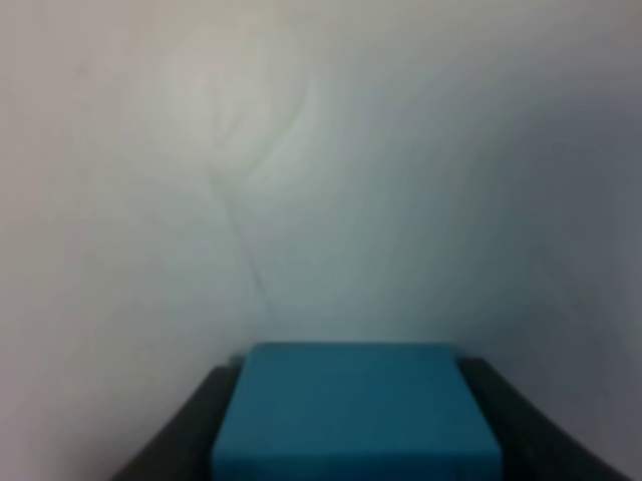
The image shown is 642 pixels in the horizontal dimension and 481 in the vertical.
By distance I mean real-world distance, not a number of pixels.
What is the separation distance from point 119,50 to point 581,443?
0.328ft

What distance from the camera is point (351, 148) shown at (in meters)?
0.114

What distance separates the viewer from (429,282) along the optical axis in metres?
0.118

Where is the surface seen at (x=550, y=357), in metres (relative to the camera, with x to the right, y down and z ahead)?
(0.044, 0.023, 0.120)

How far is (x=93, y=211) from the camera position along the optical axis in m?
0.119

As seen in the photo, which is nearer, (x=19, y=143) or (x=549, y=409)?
(x=549, y=409)

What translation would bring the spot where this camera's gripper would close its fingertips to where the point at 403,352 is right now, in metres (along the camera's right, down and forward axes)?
(0.013, -0.008, 0.000)

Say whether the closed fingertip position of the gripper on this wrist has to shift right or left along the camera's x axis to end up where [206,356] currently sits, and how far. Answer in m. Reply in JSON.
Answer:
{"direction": "left", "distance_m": 0.026}

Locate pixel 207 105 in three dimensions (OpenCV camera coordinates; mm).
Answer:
(-22, -25, 114)

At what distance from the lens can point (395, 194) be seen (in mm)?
115

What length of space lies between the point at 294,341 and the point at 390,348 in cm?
1.9

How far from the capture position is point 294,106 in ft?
0.370

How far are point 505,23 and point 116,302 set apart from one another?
90mm

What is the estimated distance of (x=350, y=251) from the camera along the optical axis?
118mm

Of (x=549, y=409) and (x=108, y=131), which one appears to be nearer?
(x=549, y=409)

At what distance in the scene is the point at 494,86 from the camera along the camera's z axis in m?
0.110

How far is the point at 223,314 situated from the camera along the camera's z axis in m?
0.121

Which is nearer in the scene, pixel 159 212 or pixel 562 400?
pixel 562 400

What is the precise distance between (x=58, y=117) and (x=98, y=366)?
49mm

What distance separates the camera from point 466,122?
0.367ft

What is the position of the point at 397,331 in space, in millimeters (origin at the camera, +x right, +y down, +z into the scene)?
(15, 18, 121)

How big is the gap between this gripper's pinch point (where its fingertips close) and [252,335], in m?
0.020

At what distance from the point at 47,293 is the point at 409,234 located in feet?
0.238

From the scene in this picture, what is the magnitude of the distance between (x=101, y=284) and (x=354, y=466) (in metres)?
0.062
